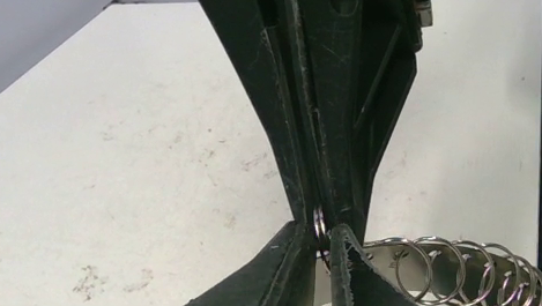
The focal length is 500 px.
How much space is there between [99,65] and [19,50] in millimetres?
163

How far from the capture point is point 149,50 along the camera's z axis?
2.478 ft

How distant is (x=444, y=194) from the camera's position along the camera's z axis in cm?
41.1

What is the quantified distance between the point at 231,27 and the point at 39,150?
1.728ft

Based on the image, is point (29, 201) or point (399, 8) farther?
point (29, 201)

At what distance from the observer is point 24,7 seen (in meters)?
0.823

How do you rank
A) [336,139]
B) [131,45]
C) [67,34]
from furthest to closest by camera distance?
[67,34]
[131,45]
[336,139]

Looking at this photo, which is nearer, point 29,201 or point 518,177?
point 518,177

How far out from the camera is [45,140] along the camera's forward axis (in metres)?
0.627

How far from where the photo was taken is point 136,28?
82.3 cm

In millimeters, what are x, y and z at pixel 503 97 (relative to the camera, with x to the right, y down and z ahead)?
(239, -57, 490)

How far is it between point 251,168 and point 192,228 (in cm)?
8.4

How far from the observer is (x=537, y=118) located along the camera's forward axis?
45.4 centimetres

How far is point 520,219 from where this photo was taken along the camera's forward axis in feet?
1.221

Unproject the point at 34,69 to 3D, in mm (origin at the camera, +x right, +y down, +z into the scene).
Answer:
(-343, -121, 786)

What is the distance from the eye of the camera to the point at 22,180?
0.573m

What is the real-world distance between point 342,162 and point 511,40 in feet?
1.669

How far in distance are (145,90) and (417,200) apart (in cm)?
39.7

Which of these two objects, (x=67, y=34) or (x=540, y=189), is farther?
(x=67, y=34)

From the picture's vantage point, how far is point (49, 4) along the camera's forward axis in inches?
33.87

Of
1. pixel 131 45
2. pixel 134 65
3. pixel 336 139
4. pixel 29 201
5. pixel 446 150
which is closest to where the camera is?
pixel 336 139

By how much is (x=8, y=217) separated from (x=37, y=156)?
0.316 ft

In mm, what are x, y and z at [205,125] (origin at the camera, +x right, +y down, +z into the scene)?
(-71, -30, 574)
